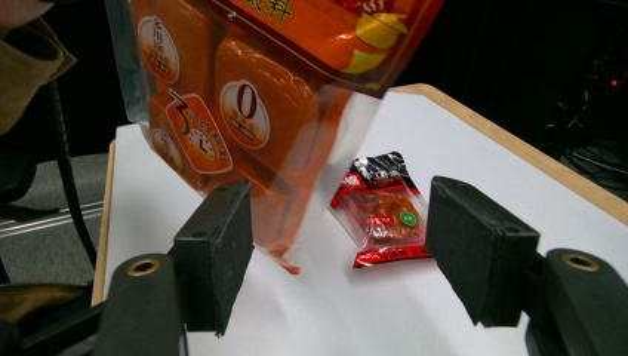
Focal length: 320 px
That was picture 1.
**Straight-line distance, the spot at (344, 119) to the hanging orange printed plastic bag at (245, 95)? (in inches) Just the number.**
1.9

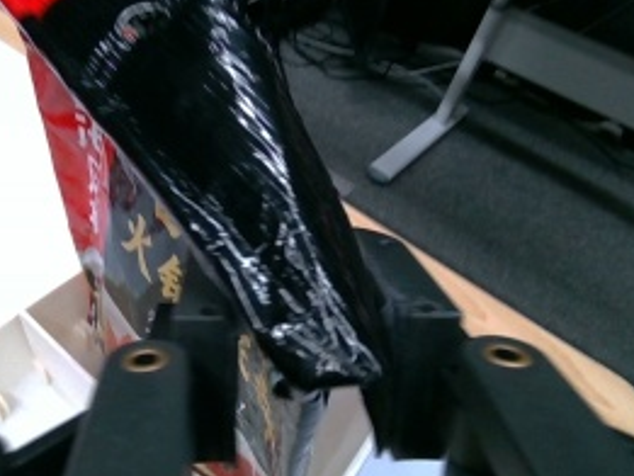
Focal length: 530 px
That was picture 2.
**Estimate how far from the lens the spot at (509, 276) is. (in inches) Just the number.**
54.3

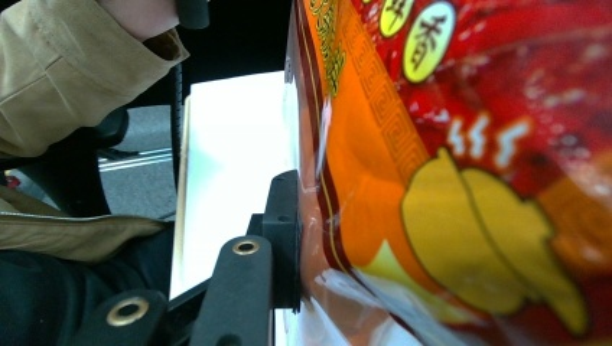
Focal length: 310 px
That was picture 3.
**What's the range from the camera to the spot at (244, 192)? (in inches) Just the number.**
13.6

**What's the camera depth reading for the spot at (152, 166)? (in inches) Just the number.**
52.4

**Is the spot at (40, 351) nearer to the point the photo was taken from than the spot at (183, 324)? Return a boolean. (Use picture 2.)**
False

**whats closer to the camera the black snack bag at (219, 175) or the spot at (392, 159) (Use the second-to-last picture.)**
black snack bag at (219, 175)

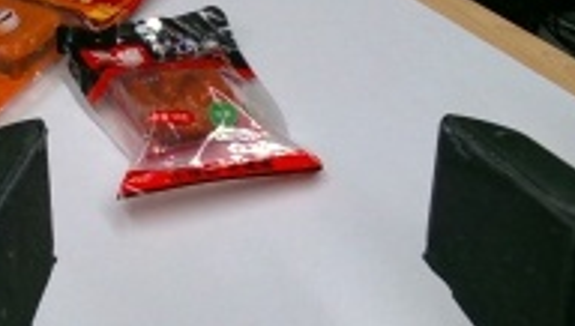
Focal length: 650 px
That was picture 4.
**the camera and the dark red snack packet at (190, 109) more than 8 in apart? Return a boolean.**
True

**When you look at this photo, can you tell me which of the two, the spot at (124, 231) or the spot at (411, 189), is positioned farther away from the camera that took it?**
spot at (411, 189)

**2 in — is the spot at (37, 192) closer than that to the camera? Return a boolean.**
False

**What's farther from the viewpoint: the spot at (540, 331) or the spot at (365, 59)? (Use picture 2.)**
spot at (365, 59)

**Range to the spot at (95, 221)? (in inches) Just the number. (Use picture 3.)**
13.2

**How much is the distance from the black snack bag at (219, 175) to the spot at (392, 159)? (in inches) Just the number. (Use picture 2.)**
57.9

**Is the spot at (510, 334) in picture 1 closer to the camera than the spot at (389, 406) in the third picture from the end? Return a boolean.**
False

